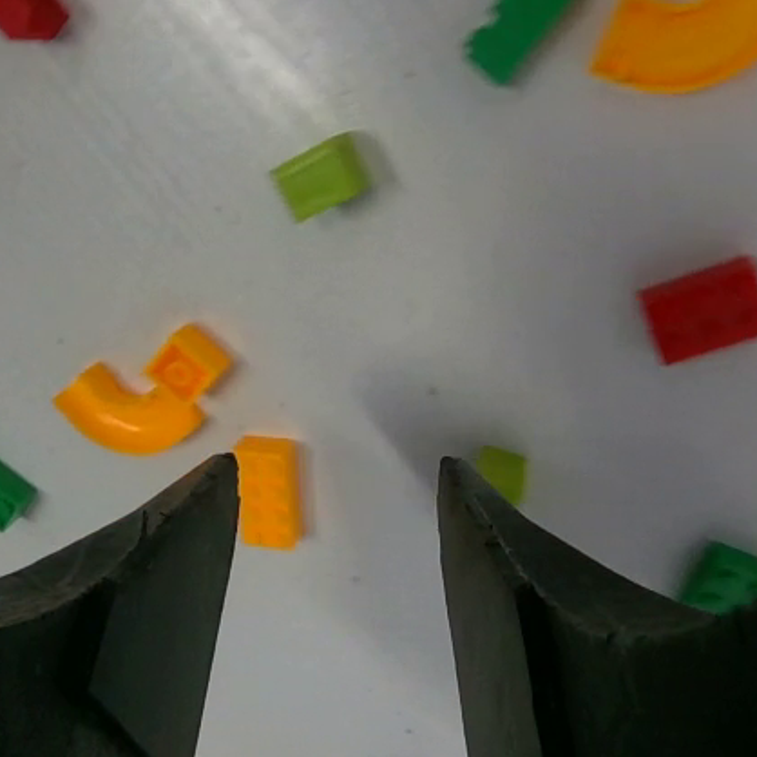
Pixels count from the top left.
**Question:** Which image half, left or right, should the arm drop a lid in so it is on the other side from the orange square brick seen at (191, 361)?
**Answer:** right

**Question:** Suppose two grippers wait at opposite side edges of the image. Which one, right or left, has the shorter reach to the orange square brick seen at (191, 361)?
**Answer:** left

